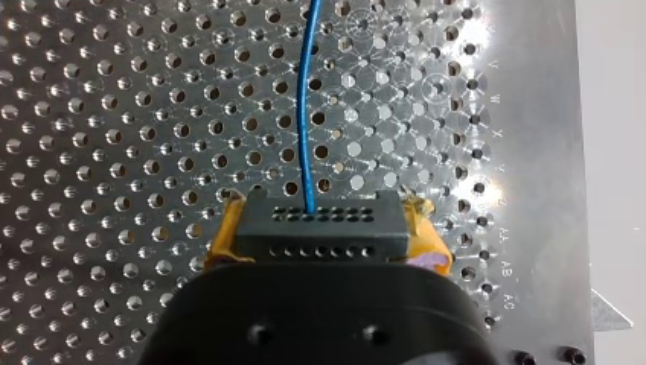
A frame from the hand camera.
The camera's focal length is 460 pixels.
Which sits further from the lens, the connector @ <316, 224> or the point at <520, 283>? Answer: point at <520, 283>
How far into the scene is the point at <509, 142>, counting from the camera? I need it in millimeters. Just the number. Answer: 280
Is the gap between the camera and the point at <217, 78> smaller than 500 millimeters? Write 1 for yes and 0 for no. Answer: 1
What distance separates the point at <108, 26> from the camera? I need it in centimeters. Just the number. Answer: 27.8
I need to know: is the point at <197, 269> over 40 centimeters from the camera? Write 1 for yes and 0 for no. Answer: 0
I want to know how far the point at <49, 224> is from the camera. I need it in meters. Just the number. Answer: 0.283
